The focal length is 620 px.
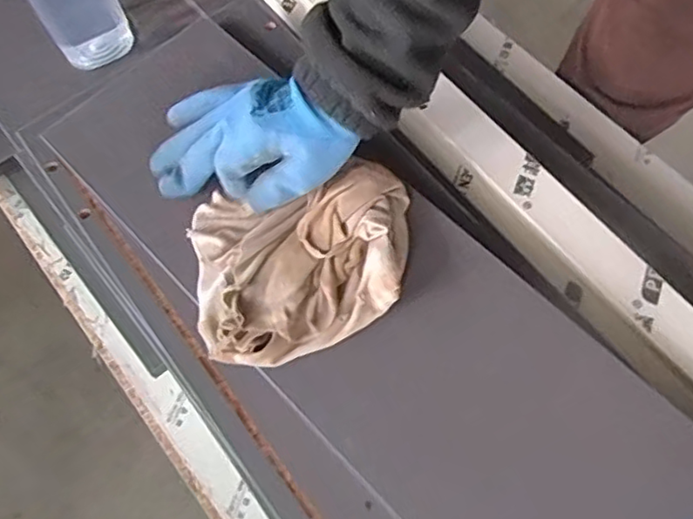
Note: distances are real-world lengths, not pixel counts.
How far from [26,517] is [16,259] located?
1.726 ft

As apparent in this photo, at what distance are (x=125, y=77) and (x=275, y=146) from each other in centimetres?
21.0

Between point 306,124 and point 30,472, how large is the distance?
943mm

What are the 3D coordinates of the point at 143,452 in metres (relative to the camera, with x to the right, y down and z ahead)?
(-0.367, 0.349, 1.119)

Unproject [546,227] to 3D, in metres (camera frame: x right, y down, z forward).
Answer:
(0.170, -0.027, 0.526)

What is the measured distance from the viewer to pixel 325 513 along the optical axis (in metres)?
0.43

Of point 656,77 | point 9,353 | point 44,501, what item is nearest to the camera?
point 656,77

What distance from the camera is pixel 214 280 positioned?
1.538 ft

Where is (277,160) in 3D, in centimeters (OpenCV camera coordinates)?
(-5.2, -7.4, 46.6)

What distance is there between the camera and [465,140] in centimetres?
55.2

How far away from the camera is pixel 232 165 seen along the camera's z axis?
461mm

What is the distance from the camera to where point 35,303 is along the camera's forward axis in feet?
4.13

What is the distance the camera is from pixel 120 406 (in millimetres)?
1132

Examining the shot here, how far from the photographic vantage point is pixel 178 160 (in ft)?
1.61

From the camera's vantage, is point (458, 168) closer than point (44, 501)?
Yes

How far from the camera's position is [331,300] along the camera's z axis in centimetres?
44.9

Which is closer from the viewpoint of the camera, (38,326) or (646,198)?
(646,198)

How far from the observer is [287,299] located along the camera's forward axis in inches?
17.68

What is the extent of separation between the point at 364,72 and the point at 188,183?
170 millimetres

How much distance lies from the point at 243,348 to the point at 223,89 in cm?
20.9

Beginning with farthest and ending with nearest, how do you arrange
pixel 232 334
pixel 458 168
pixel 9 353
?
pixel 9 353 → pixel 458 168 → pixel 232 334

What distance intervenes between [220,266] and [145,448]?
0.78 meters

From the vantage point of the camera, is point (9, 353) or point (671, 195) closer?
point (671, 195)
